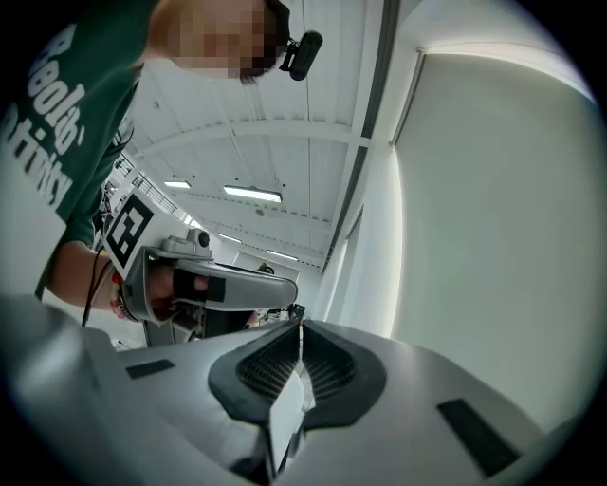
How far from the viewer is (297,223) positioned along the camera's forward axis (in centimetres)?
307.1

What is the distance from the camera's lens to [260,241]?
502.4 cm

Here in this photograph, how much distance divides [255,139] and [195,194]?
3.12 metres

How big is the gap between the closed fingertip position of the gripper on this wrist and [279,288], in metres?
0.03

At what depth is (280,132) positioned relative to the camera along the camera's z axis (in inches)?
51.30

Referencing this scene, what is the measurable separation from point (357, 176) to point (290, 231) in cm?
243.5

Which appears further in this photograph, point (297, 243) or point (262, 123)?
point (297, 243)

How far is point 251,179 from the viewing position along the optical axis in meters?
2.42

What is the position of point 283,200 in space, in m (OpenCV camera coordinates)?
(-0.394, -0.935, 2.755)

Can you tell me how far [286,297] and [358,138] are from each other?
155.4 cm

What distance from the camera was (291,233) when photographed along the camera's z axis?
3.97m

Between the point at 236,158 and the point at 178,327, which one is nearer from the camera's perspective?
the point at 178,327

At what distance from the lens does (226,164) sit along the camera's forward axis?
2.18 meters

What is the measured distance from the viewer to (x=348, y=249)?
2.26 metres

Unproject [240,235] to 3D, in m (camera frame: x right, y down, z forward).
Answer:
(-2.333, -0.448, 5.103)

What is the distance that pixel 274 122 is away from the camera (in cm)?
129.9

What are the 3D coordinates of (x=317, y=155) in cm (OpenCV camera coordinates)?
(18.2, -118.0, 163.8)

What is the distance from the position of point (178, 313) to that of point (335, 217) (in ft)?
8.25

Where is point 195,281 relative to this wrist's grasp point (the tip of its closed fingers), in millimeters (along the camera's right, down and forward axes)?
(-78, -26, -9)

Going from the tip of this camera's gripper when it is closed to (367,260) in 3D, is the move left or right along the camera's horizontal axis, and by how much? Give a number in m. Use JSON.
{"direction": "right", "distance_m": 0.304}

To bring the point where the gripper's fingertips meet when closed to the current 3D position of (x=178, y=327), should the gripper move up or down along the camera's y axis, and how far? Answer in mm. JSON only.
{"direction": "down", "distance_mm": 24}

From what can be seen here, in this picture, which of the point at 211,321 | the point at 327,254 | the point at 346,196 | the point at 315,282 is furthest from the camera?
the point at 315,282

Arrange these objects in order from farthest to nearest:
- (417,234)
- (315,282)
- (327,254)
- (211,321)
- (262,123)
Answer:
(315,282), (327,254), (262,123), (417,234), (211,321)

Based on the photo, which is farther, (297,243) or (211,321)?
(297,243)

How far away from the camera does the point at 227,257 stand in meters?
5.64

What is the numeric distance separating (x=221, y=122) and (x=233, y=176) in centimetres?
106.9

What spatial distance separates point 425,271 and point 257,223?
13.409 ft
